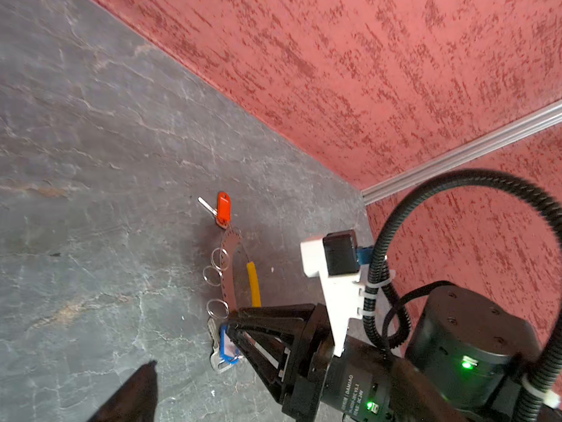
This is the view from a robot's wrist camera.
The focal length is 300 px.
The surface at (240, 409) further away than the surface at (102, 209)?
yes
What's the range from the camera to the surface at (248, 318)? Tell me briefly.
It's roughly 28.8 centimeters from the lens.
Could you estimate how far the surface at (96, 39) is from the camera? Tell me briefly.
The camera is 34.9 centimeters from the surface at (96, 39).
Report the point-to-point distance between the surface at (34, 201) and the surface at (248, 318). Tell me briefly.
Around 21.0 centimeters, point to point.
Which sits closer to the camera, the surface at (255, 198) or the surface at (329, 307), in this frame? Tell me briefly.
The surface at (329, 307) is closer.
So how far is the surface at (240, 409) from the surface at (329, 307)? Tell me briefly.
Straight line: 18.2 centimeters.
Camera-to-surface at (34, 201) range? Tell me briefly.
It's about 24.7 centimeters away.
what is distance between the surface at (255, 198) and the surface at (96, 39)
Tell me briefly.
~28.4 centimeters
